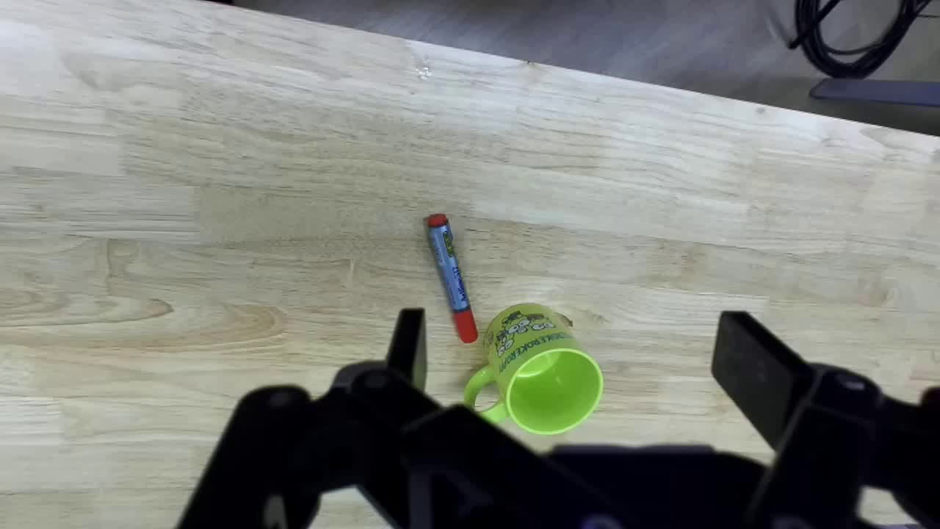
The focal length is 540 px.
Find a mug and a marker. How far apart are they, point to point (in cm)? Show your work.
Mug: pixel (554, 389), depth ~ 50.9 cm
Marker: pixel (451, 274), depth ~ 48.5 cm
Offset in the image plane ~ 14.5 cm
Depth offset = 50.9 - 48.5 = 2.4 cm
Distance = sqrt(offset in the image plane**2 + depth offset**2) = sqrt(14.5**2 + 2.4**2) = 14.7 cm
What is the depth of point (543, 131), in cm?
47.6
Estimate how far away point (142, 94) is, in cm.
40.7
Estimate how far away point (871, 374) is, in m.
0.66
